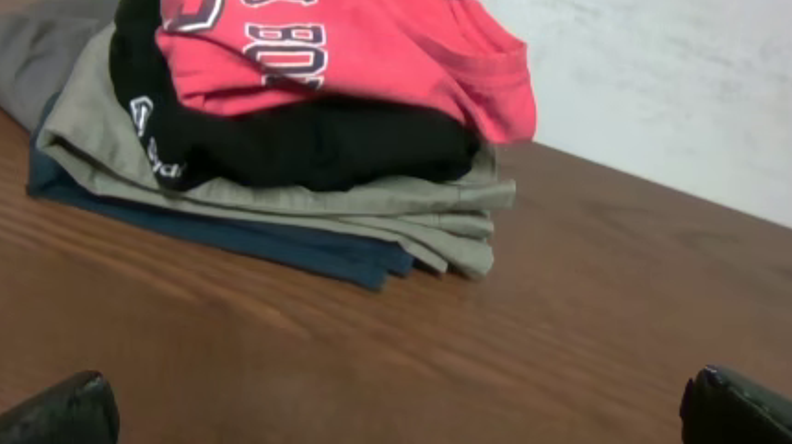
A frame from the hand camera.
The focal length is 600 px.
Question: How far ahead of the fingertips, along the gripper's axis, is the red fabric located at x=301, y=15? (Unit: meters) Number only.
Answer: 0.282

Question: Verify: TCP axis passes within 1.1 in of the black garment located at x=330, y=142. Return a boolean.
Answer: false

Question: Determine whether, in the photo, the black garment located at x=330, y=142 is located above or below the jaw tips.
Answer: above

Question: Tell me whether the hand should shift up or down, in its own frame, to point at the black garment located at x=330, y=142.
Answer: down

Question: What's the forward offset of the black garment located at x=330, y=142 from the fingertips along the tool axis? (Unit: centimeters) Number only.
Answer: 24.6

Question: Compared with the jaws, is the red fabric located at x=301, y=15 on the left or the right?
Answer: left

